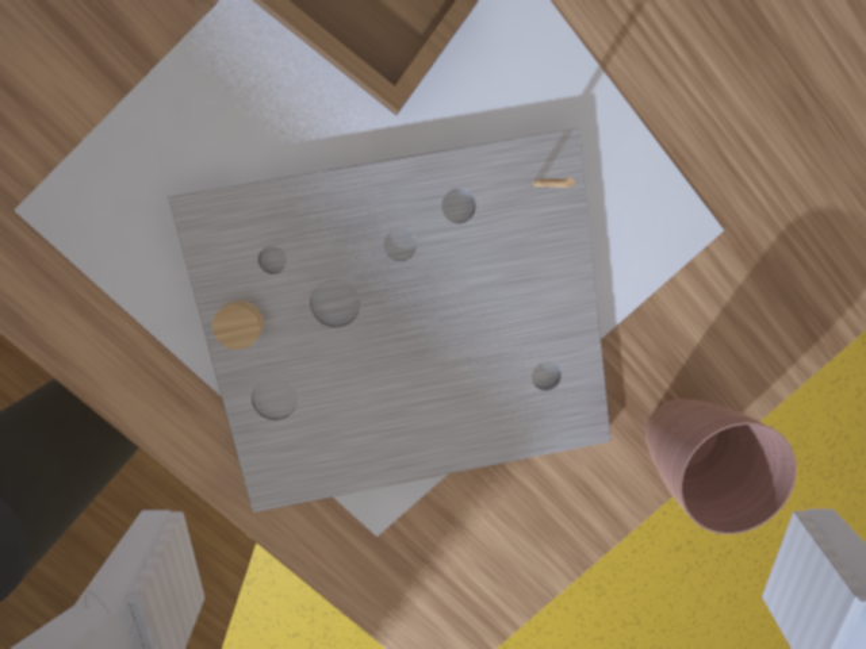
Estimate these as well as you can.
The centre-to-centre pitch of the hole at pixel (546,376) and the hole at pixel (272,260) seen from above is 166 mm.
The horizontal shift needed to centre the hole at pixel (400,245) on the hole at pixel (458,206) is 38 mm.
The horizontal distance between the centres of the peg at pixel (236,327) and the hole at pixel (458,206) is 133 mm.
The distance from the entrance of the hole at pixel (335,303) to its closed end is 7 mm.
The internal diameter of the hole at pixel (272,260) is 15 mm.
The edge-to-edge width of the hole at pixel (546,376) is 18 mm.
